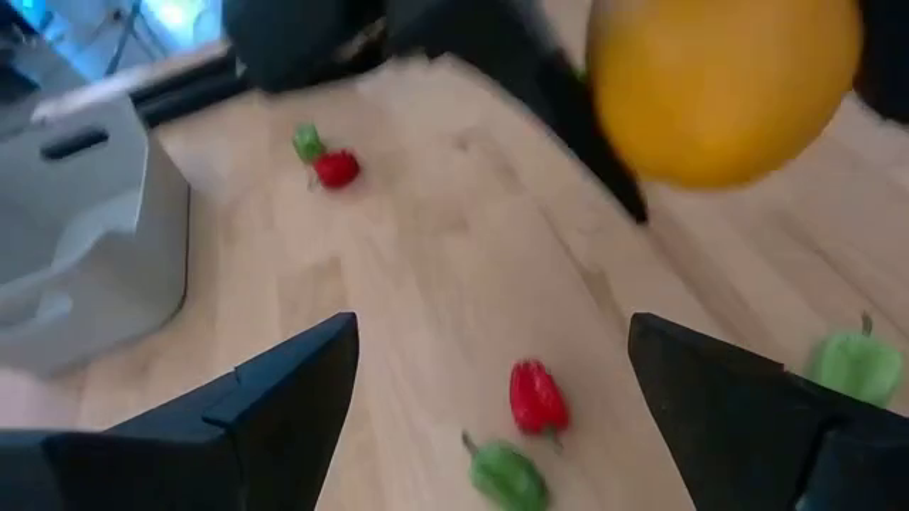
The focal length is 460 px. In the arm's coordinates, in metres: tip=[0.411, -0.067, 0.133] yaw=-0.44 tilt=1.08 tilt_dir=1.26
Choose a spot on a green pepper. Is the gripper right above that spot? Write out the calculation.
Green pepper: pixel (506, 477)
Spot straight below the gripper: (547, 484)
Error right in the image ≈ -0.016 m
Error up in the image ≈ 0.001 m
Image right, in the arm's axes = (cos(yaw), sin(yaw)) = (cos(-0.44), sin(-0.44)) = (0.905, -0.426)
Image up, in the arm's axes = (-sin(yaw), cos(yaw)) = (0.426, 0.905)
Move = error right * image right + error up * image up = -0.016 * (0.905, -0.426) + 0.001 * (0.426, 0.905) = (-0.014, 0.008) m
Target = tip + move = (0.411, -0.067) + (-0.014, 0.008) = (0.397, -0.059) m
Distance to move = sqrt((-0.014)^2 + 0.008^2) = 0.016 m
Lined up (within 0.02 m)? 0.016 < 0.02, so yes
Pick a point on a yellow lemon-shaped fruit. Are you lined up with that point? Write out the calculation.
Yellow lemon-shaped fruit: pixel (720, 73)
Spot straight below the gripper: (547, 484)
Error right in the image ≈ 0.051 m
Error up in the image ≈ 0.025 m
Image right, in the arm's axes = (cos(yaw), sin(yaw)) = (cos(-0.44), sin(-0.44)) = (0.905, -0.426)
Image up, in the arm's axes = (-sin(yaw), cos(yaw)) = (0.426, 0.905)
Move = error right * image right + error up * image up = 0.051 * (0.905, -0.426) + 0.025 * (0.426, 0.905) = (0.057, 0.001) m
Target = tip + move = (0.411, -0.067) + (0.057, 0.001) = (0.468, -0.066) m
Distance to move = sqrt(0.057^2 + 0.001^2) = 0.057 m
Lined up (within 0.02 m)? 0.057 >= 0.02, so no
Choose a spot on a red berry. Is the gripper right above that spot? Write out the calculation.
Red berry: pixel (335, 165)
Spot straight below the gripper: (547, 484)
Error right in the image ≈ -0.133 m
Error up in the image ≈ 0.235 m
Image right, in the arm's axes = (cos(yaw), sin(yaw)) = (cos(-0.44), sin(-0.44)) = (0.905, -0.426)
Image up, in the arm's axes = (-sin(yaw), cos(yaw)) = (0.426, 0.905)
Move = error right * image right + error up * image up = -0.133 * (0.905, -0.426) + 0.235 * (0.426, 0.905) = (-0.020, 0.269) m
Target = tip + move = (0.411, -0.067) + (-0.020, 0.269) = (0.391, 0.202) m
Distance to move = sqrt((-0.020)^2 + 0.269^2) = 0.270 m
Lined up (within 0.02 m)? 0.270 >= 0.02, so no
